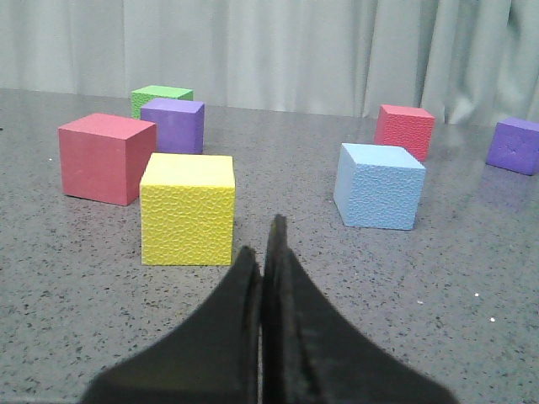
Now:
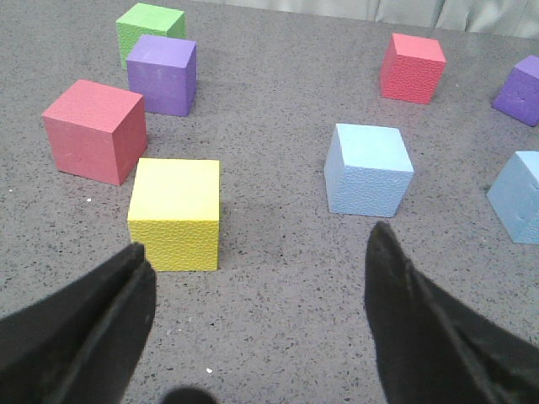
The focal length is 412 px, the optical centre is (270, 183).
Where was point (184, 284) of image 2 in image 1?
[195, 275]
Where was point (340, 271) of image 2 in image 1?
[366, 267]
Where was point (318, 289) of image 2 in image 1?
[344, 280]
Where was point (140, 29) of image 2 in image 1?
[153, 96]
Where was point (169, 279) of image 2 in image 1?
[178, 272]
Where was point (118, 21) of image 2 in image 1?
[133, 92]
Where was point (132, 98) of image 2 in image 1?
[145, 124]
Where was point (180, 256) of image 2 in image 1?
[192, 241]
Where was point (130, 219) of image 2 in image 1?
[142, 184]
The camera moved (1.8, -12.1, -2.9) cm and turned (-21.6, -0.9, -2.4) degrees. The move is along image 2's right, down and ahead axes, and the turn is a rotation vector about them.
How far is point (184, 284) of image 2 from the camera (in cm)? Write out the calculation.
Same point in image 1: (195, 275)
Lens distortion: small
With the camera's turn undone = (195, 275) rotated by (21.6, 0.9, 2.4) degrees = (202, 115)
Disparity in y = 115 - 284 = -169 px
Pixels from centre = 115 - 183 = -68 px
Depth = (focal length * move down - pixels from centre * move ahead) / disparity = (412 * (-12.1) - (-68) * (-2.9)) / (-169) = (-4985.2 - 197.2) / (-169) = -5182.4 / (-169) = 30.7 cm
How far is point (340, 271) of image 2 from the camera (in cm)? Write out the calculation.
Same point in image 1: (366, 267)
Lens distortion: small
With the camera's turn undone = (366, 267) rotated by (21.6, 0.9, 2.4) degrees = (372, 114)
Disparity in y = 114 - 271 = -157 px
Pixels from centre = 114 - 183 = -69 px
Depth = (focal length * move down - pixels from centre * move ahead) / disparity = (412 * (-12.1) - (-69) * (-2.9)) / (-157) = (-4985.2 - 200.1) / (-157) = -5185.3 / (-157) = 33.0 cm
